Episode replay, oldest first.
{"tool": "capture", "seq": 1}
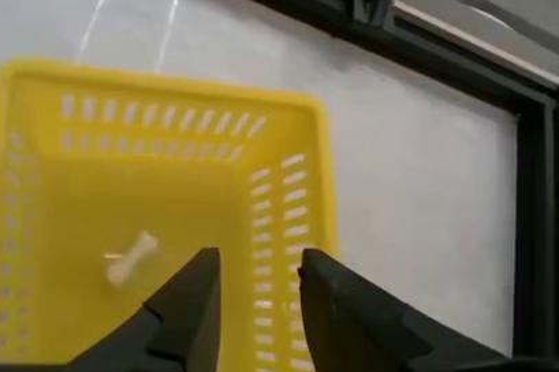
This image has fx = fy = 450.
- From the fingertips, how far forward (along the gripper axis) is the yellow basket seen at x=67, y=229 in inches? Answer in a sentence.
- Measured along the approach axis, the fingertips are short of the yellow basket seen at x=67, y=229 by 2.7 inches.
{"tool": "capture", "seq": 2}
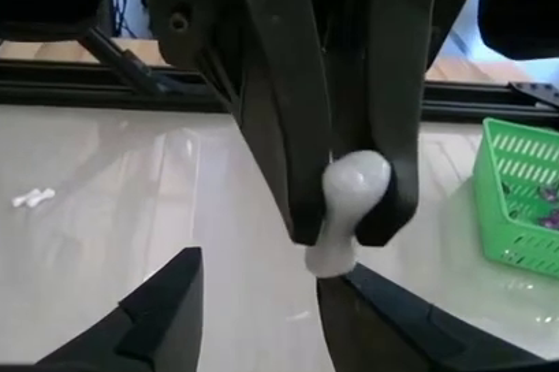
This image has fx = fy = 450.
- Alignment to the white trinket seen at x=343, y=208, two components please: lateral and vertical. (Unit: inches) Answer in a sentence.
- Depth aside, aligning with the white trinket seen at x=343, y=208 needs a move of 0.2 inches to the right and 1.3 inches up.
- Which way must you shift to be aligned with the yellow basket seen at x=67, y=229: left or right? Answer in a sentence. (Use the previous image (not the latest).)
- Relative to my fingers, the yellow basket seen at x=67, y=229 is on my left.
